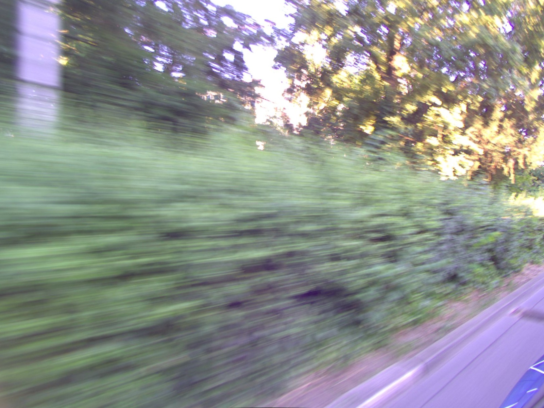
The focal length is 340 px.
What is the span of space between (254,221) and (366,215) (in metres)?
1.26

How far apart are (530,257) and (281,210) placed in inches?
282

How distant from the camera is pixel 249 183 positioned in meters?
2.53

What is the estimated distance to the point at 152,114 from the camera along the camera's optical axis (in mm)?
4272

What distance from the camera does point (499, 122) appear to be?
1050 centimetres

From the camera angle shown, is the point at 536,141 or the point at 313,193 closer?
the point at 313,193

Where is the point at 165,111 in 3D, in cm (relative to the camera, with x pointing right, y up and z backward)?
(-151, 126, -475)

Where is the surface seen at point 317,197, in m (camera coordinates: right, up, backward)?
(0.40, 0.06, -2.96)

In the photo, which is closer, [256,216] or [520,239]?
[256,216]

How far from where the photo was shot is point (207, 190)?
7.40 ft

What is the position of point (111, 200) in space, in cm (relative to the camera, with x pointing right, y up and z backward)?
(-79, 2, -165)

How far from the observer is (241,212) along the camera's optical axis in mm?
2249

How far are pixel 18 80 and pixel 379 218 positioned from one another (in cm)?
349

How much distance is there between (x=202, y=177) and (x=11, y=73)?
6.35 ft

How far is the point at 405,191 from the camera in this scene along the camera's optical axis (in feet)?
13.6

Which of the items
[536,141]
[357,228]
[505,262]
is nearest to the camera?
[357,228]

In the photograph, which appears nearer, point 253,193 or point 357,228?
point 253,193

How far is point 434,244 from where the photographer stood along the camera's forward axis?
432cm

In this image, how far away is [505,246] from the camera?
6167 millimetres

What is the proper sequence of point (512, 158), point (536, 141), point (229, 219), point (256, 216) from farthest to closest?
point (512, 158)
point (536, 141)
point (256, 216)
point (229, 219)

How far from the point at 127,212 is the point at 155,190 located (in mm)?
275

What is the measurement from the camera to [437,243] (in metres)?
4.34

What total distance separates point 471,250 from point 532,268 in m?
2.72
